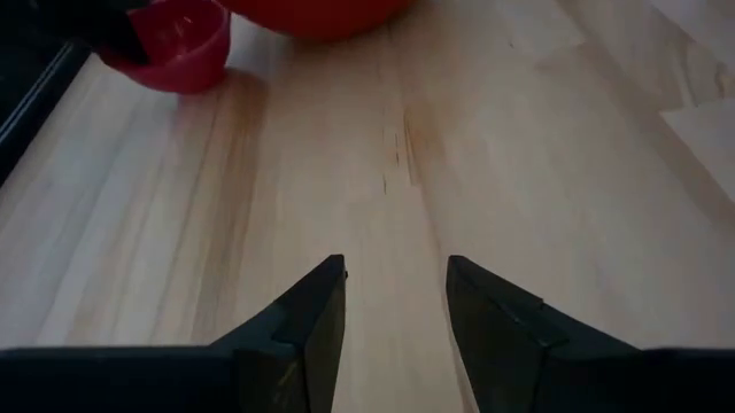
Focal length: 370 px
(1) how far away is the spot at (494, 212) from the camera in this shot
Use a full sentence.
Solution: The camera is separated from the spot at (494, 212) by 19.6 centimeters.
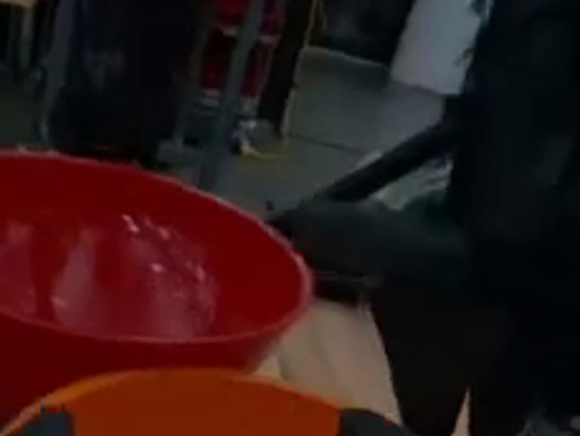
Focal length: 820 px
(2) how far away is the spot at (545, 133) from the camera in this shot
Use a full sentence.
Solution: The camera is separated from the spot at (545, 133) by 31.3 centimeters.
